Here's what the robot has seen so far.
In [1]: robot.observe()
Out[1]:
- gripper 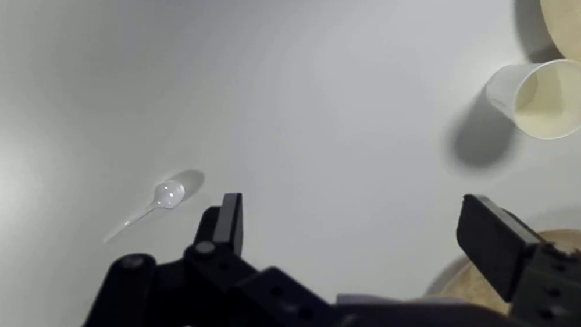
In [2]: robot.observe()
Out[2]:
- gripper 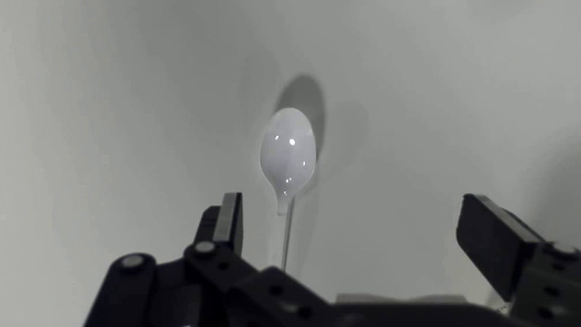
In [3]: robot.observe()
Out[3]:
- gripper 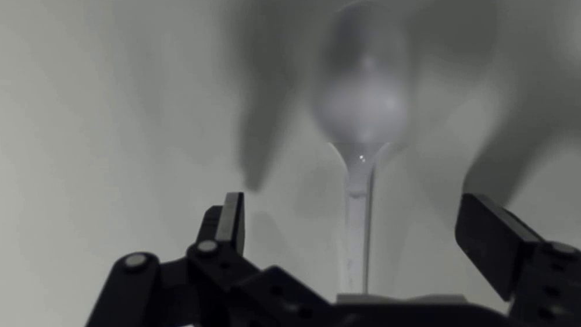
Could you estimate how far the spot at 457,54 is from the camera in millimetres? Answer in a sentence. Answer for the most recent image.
The distance between the lens and the spot at 457,54 is 147 mm.
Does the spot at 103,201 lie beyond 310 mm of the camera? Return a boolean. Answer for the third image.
false
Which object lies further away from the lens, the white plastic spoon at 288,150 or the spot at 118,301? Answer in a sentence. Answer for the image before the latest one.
Between the white plastic spoon at 288,150 and the spot at 118,301, the object deeper in the scene is the white plastic spoon at 288,150.
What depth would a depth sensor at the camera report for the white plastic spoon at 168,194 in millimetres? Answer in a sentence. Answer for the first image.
The range from the camera to the white plastic spoon at 168,194 is 528 mm.
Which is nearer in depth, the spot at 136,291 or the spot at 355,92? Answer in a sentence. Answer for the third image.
Between the spot at 136,291 and the spot at 355,92, the one closer to the camera is the spot at 136,291.
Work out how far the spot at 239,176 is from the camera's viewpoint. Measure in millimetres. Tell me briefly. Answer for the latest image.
The scene depth at the spot at 239,176 is 165 mm.
